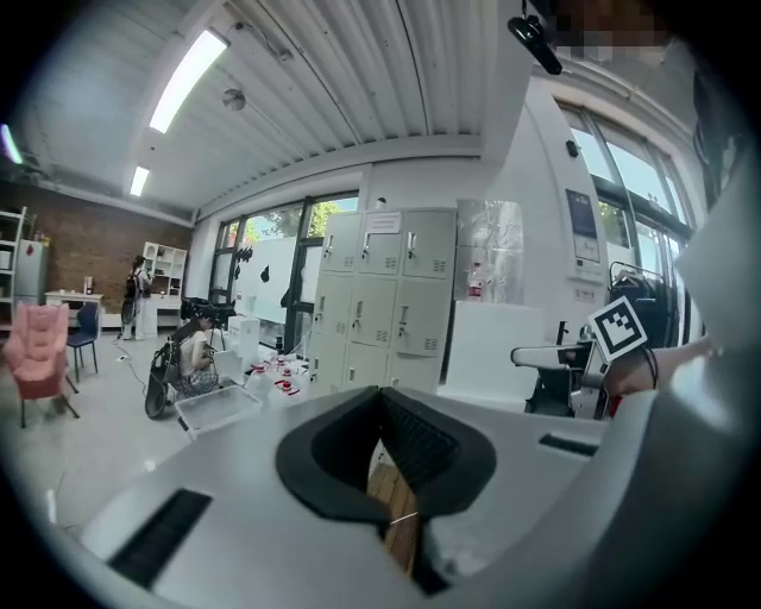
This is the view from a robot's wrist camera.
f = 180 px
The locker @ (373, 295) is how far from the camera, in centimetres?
Approximately 110.7 centimetres.
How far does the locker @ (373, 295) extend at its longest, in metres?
Approximately 0.419 metres.
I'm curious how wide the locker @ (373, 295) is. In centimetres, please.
Approximately 27.0 centimetres.
